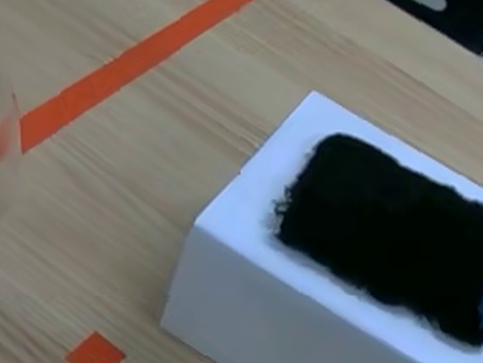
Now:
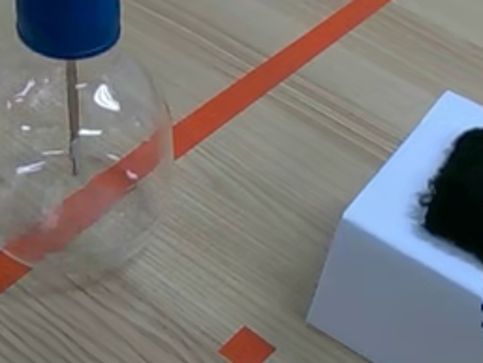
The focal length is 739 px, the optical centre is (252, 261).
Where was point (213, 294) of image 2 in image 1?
[63, 296]
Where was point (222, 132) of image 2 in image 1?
[83, 120]
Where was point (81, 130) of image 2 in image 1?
out of view
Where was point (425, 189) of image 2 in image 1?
[281, 196]
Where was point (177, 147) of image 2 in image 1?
[28, 138]
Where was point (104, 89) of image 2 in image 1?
out of view
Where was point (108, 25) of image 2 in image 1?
out of view
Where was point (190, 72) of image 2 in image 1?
[52, 53]
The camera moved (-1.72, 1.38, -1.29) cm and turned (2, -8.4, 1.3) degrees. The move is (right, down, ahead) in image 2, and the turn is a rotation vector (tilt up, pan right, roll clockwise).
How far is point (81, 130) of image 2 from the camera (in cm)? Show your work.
In image 1: out of view, so can't triangulate
Depth by eye ≈ 29.5 cm
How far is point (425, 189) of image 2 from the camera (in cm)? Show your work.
In image 1: (281, 196)
Lens distortion: small
With the camera's turn undone = (281, 196) rotated by (-2, 8.4, -1.3) degrees = (389, 219)
Parallax in x = 389 - 425 = -36 px
Pixels from centre = 389 - 252 = 137 px
Depth = (focal length × move right - pixels from centre × move ahead) / parallax = (739 × (-1.72) - 137 × (-1.29)) / (-36) = (-1271.08 - (-176.73)) / (-36) = -1094.35 / (-36) = 30.4 cm
